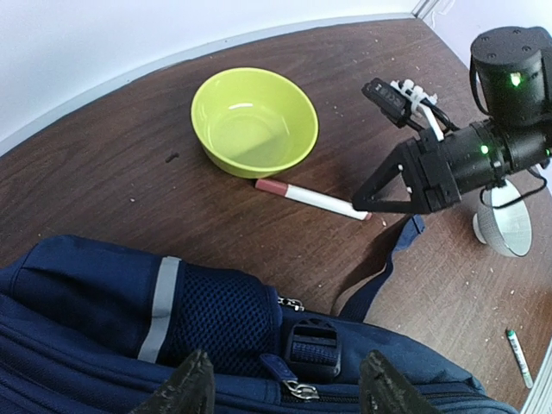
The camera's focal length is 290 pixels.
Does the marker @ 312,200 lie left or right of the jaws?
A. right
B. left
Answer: A
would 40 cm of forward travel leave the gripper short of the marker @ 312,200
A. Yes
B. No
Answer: B
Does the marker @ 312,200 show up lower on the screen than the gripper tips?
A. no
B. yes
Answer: A
